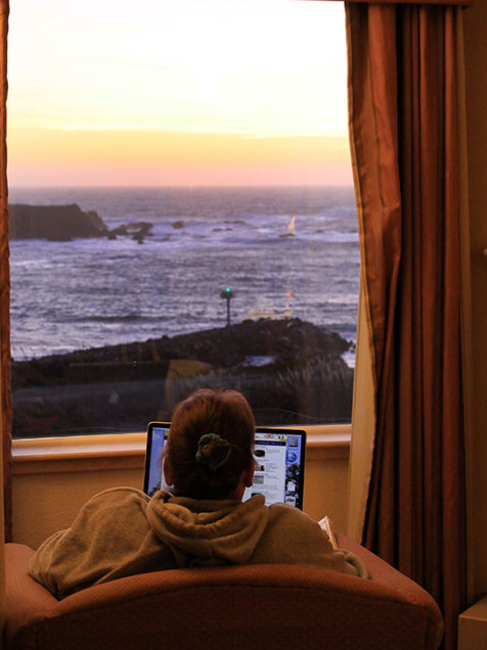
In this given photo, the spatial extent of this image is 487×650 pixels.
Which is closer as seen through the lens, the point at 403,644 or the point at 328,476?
the point at 403,644

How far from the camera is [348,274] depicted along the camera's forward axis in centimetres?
334

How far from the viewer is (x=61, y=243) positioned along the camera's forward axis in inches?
124

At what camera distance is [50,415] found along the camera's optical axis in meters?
3.10

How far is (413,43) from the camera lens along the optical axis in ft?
9.40

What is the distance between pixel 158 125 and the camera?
3201 mm

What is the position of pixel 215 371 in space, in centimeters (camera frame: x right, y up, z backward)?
(-11, -18, -324)

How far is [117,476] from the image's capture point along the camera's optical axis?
2999mm

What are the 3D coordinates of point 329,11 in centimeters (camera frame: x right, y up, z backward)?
(33, 119, -321)

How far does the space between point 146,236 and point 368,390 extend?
1042 mm

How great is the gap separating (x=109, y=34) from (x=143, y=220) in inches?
27.2

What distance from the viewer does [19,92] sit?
3089 mm

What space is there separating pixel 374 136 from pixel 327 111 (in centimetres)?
46

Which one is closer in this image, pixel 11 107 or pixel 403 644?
pixel 403 644

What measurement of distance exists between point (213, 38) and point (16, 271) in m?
1.15

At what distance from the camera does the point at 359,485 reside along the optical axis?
2.95 m

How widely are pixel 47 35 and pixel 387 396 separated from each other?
180 cm

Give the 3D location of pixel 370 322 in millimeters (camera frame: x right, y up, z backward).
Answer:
(442, 8, -2894)

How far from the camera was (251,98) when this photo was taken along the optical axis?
325 cm

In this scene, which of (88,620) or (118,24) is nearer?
(88,620)

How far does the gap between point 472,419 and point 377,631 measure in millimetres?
1634
